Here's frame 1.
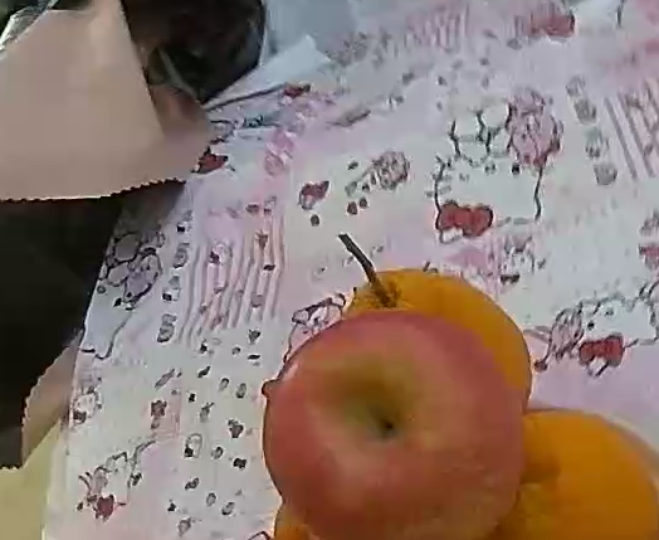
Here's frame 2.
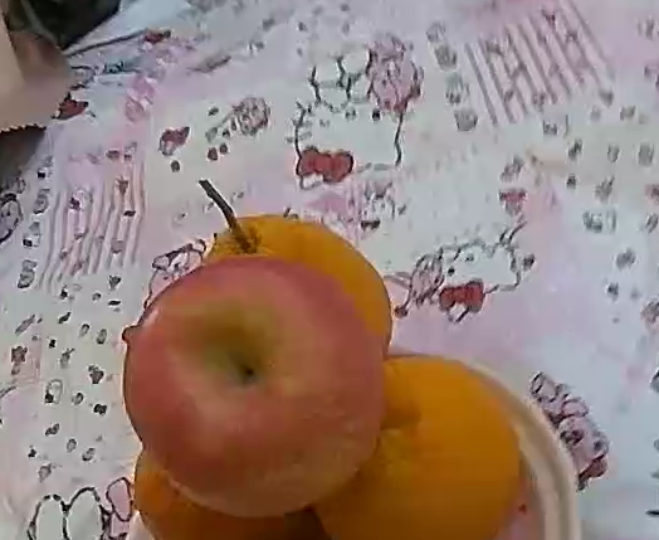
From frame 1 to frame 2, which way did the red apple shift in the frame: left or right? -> left
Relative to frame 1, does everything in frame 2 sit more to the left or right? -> left
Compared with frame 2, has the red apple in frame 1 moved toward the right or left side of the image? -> right
